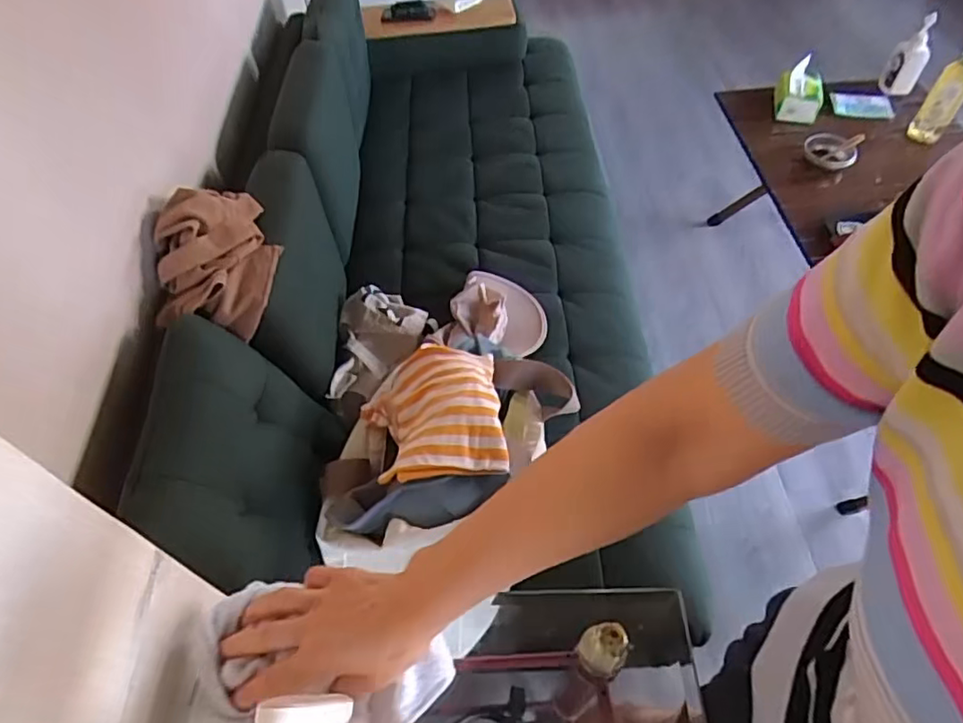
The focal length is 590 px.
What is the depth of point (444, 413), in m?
0.797
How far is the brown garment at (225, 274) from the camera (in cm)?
85.4
